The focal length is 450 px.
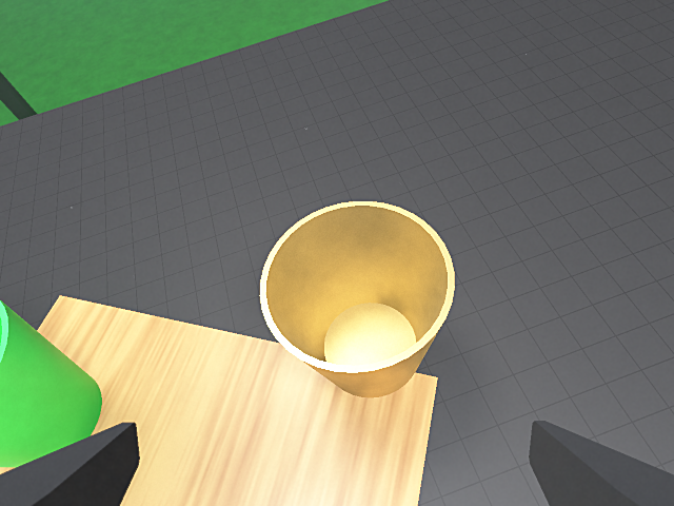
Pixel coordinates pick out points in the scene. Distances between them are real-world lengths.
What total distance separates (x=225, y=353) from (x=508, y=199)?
22.5 cm

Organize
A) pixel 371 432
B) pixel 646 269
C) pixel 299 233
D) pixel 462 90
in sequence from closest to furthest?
1. pixel 299 233
2. pixel 371 432
3. pixel 646 269
4. pixel 462 90

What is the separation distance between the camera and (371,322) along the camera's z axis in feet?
0.929

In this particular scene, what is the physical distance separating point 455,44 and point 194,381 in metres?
0.381

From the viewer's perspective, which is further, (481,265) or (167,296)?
(167,296)

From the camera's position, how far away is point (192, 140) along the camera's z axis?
1.356 feet

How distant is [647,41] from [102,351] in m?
0.512

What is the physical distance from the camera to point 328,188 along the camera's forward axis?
14.06 inches

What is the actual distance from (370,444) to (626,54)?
1.288ft

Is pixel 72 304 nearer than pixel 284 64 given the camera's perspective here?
Yes

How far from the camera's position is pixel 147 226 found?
363mm

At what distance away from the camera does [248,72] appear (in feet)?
1.507

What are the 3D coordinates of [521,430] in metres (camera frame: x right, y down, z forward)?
(0.100, 0.096, 0.242)

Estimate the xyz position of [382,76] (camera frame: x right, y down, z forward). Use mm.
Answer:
(43, -167, 424)

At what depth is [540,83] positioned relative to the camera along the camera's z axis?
1.270 feet

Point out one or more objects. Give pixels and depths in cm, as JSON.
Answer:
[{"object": "cup", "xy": [358, 294], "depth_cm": 28.4}]

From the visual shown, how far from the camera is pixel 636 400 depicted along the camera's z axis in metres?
0.242

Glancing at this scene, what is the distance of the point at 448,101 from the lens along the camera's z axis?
39.2 cm
